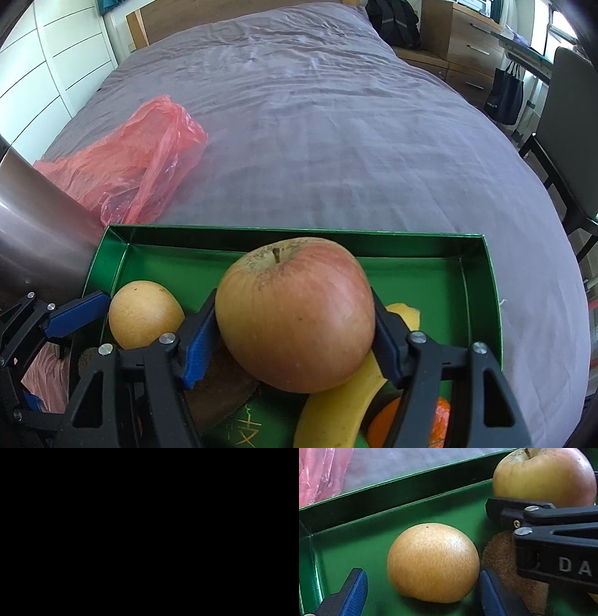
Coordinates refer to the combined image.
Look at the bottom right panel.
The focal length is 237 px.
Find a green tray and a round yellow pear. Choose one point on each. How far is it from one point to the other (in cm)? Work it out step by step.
Green tray: pixel (358, 503), depth ≈ 16.8 cm
Round yellow pear: pixel (432, 563), depth ≈ 11.0 cm
Offset across the image ≈ 5.9 cm
Depth offset = 16.8 − 11.0 = 5.8 cm
Distance = √(offset across the image² + depth offset²) = √(5.9² + 5.8²) = 8.3 cm
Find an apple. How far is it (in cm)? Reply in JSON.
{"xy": [545, 474], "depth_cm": 12.3}
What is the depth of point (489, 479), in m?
0.199
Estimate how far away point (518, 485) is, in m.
0.135
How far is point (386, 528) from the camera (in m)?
0.174
